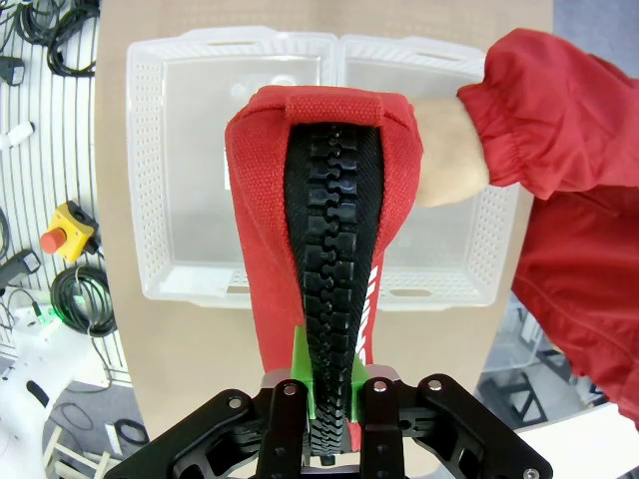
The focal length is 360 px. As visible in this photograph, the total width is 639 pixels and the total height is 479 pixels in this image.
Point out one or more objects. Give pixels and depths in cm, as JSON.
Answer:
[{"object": "pouch", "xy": [320, 230], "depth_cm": 9.1}]

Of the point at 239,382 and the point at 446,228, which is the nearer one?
the point at 446,228

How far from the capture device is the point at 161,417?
1.842 feet

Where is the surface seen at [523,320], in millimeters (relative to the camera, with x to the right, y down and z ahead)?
(974, 368, 1524)

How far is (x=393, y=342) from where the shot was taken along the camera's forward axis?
1.693ft

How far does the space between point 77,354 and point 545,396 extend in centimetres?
215.5

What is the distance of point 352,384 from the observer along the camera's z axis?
11.0cm

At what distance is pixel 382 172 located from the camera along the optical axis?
96 mm

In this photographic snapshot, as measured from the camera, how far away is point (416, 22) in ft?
1.19

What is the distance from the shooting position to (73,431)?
182.5 centimetres

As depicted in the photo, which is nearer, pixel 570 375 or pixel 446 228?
pixel 446 228

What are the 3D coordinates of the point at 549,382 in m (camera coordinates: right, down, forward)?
(1.280, 0.775, 1.637)

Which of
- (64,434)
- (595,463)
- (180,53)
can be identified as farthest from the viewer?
(64,434)

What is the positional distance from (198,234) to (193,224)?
1.4cm

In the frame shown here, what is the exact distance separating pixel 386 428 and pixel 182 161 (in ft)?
1.31

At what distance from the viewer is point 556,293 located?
0.43m

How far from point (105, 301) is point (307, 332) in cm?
65.6

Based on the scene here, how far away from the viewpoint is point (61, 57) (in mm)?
450
